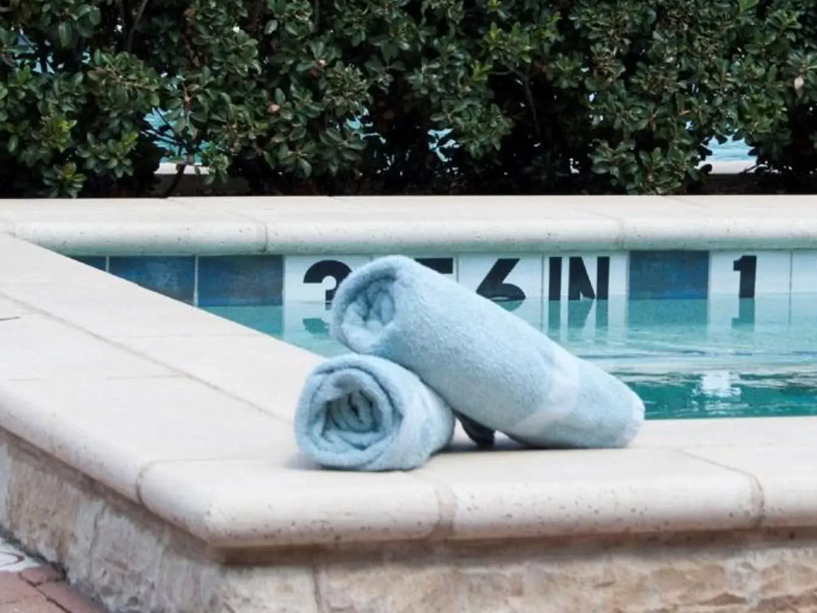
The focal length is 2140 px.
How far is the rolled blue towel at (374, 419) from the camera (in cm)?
331.6
